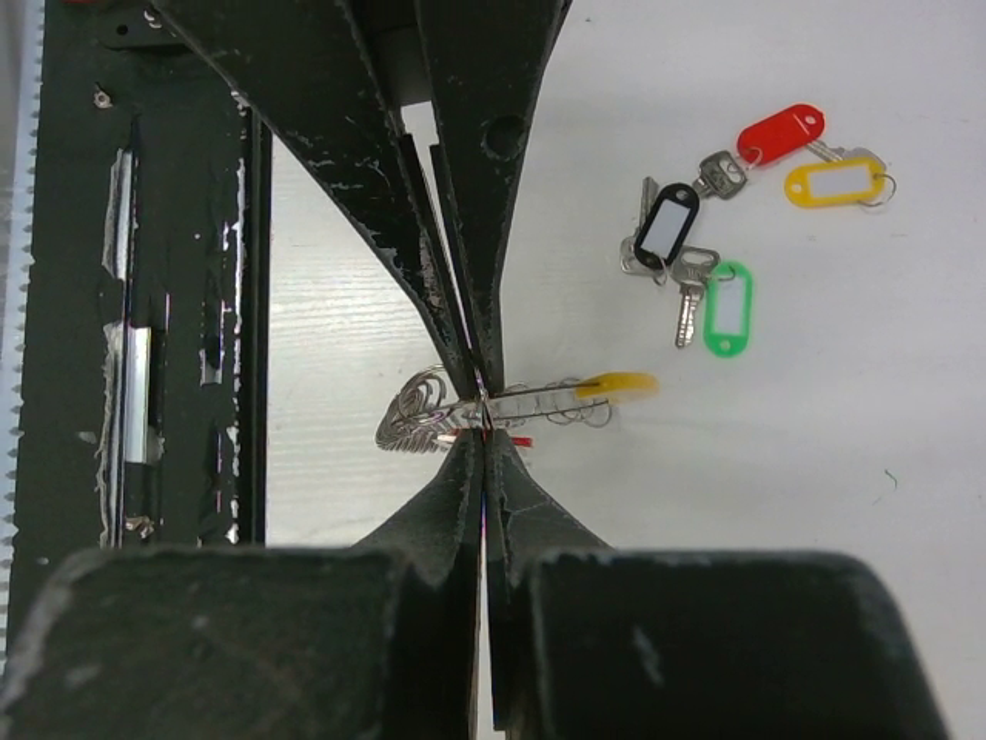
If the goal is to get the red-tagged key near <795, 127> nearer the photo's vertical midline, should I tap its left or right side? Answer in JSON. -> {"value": "right"}
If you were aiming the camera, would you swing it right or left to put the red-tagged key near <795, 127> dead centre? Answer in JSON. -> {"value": "right"}
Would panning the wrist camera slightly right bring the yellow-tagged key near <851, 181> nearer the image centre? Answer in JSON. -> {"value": "yes"}
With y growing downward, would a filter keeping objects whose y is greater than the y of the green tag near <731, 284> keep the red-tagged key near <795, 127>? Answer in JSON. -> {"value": "no"}
